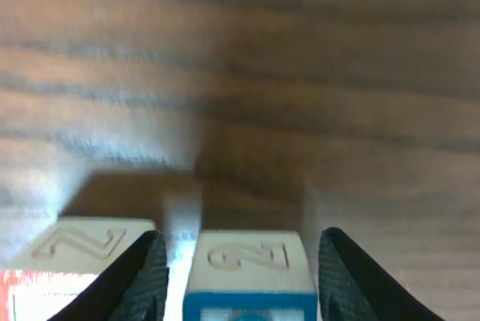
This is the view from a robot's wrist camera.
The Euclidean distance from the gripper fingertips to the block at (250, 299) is 1.2 cm.
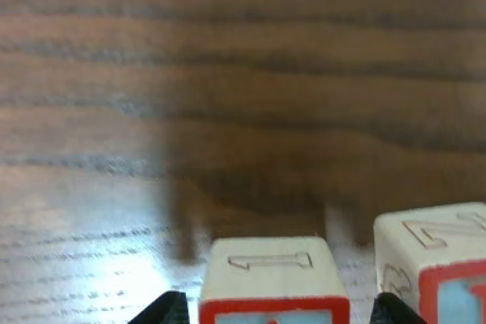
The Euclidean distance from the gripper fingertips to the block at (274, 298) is 1.6 cm.
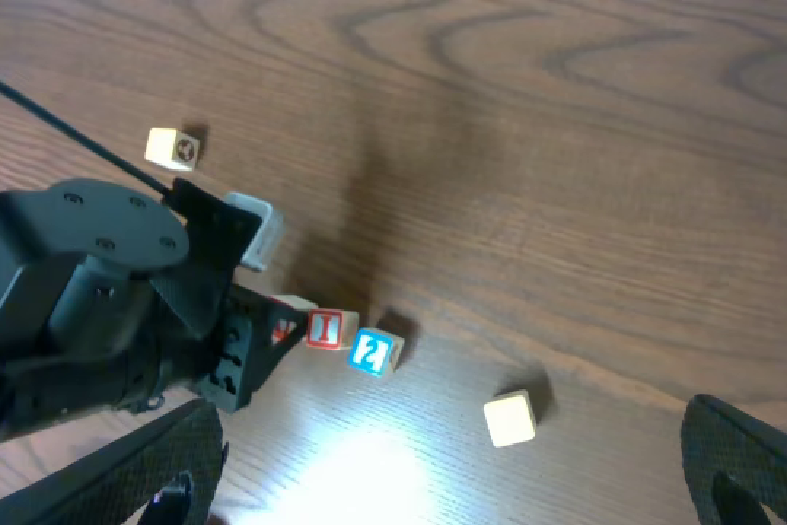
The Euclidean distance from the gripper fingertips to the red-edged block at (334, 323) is 28.9 cm.
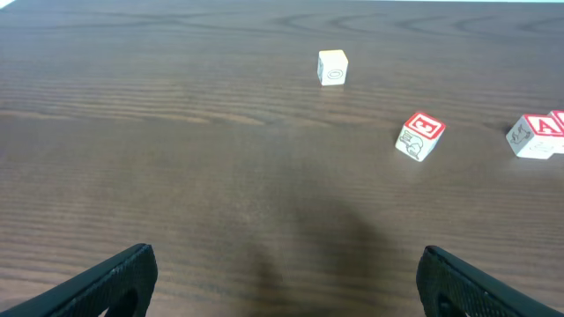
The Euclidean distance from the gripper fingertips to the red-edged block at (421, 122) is 22.9 cm.
